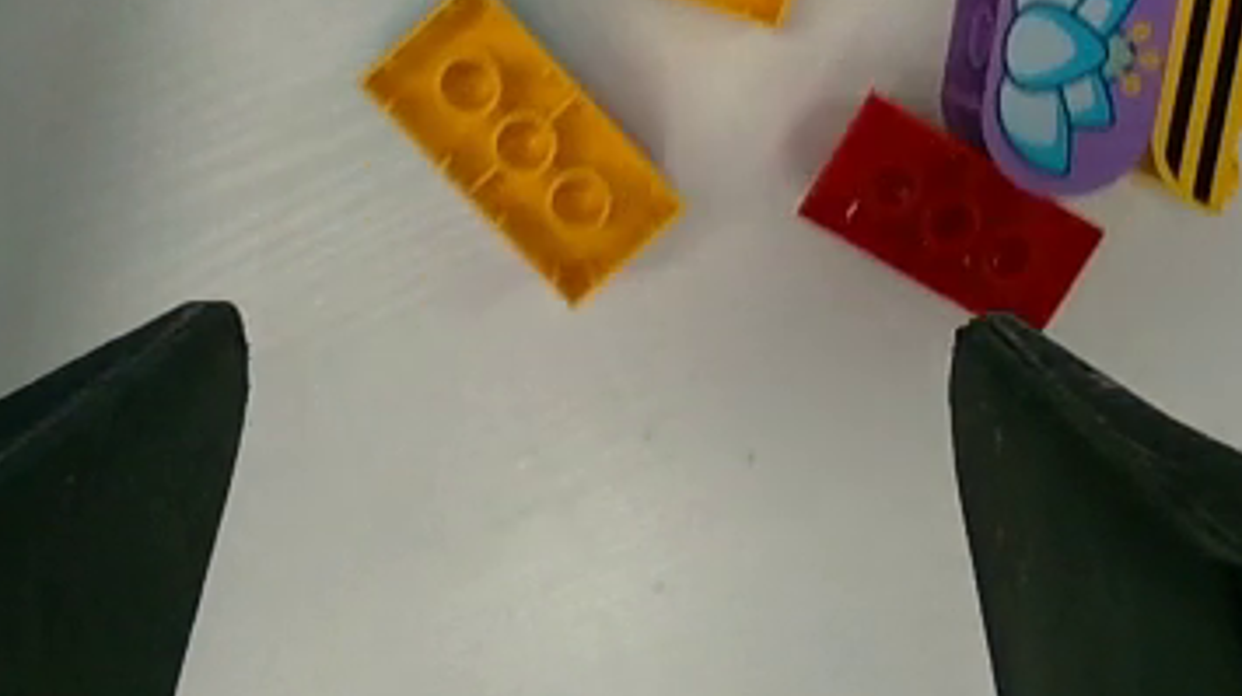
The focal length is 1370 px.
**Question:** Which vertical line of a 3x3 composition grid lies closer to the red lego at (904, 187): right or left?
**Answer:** right

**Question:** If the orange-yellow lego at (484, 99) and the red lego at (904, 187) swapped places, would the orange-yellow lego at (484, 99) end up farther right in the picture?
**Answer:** yes

